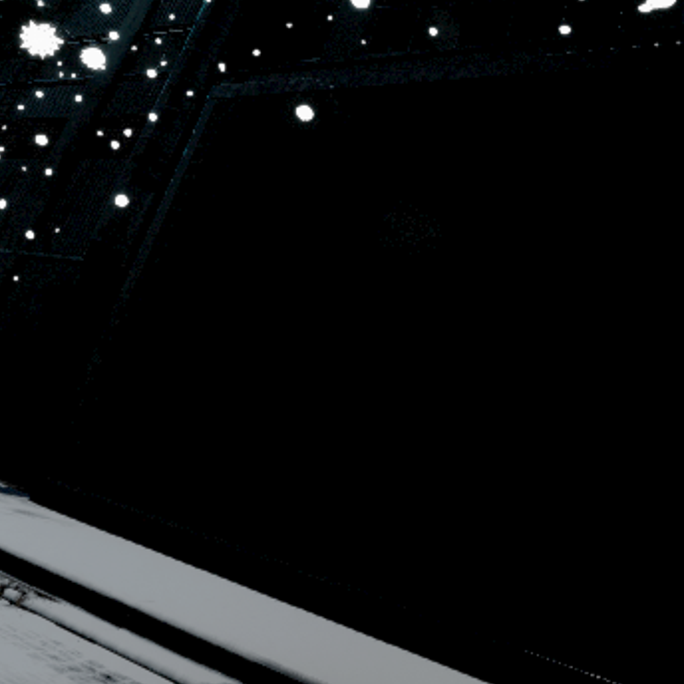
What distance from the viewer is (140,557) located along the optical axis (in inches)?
367

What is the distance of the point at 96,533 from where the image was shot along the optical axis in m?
10.3

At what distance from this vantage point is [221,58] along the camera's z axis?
14335 millimetres

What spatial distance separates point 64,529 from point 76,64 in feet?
51.8

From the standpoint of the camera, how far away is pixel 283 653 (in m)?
6.32

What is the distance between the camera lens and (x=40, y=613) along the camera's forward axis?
6.42 metres

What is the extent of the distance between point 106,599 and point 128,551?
2984 millimetres

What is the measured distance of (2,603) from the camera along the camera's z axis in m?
6.55

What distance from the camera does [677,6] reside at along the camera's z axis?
36.5 feet

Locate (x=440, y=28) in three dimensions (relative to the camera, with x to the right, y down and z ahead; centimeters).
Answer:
(229, -735, 1358)

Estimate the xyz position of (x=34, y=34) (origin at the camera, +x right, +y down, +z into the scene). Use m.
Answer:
(-1.38, -1.40, 2.74)

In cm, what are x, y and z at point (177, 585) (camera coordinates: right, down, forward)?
(-184, 264, 809)

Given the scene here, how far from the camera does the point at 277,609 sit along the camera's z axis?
8.36 metres

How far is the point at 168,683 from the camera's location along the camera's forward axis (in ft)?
18.5
